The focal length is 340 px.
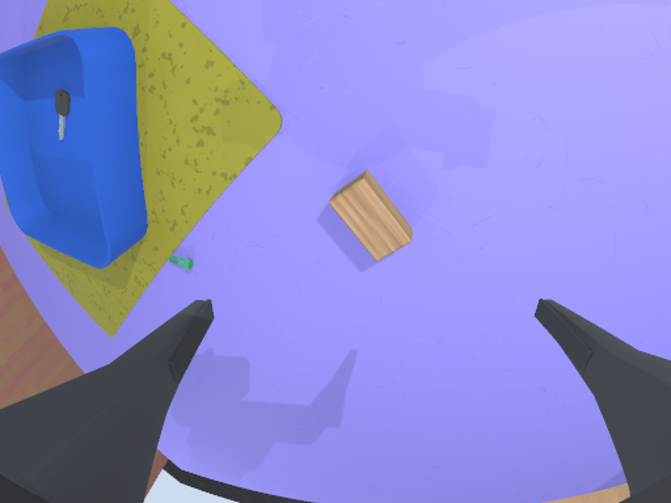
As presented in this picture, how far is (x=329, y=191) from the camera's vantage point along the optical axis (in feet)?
0.707

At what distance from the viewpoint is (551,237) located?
191mm

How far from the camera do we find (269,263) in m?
0.258

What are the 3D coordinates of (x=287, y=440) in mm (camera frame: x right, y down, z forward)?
(-66, 261, 412)

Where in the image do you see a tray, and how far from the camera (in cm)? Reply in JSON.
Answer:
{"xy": [63, 167], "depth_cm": 26.1}

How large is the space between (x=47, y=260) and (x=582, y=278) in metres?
0.614

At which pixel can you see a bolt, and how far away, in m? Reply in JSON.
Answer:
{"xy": [185, 262], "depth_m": 0.271}

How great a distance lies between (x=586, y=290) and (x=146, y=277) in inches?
15.45

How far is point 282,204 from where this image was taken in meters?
0.229

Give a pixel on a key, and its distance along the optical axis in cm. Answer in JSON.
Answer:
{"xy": [62, 109], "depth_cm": 22.2}

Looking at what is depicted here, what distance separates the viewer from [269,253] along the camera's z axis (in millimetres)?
253

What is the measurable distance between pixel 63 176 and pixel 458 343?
0.412 meters

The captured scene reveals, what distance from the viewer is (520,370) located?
0.252 meters

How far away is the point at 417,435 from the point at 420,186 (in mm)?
285

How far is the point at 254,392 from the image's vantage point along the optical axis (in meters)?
0.362

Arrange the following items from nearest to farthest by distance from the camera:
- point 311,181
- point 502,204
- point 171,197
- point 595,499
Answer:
point 502,204, point 311,181, point 171,197, point 595,499

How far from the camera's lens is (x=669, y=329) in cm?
19.2

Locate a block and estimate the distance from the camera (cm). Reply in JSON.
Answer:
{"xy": [371, 216], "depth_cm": 19.7}

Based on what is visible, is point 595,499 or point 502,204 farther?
point 595,499

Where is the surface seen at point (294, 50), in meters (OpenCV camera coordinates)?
(-0.024, -0.118, 0.174)

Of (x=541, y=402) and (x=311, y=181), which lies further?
(x=541, y=402)
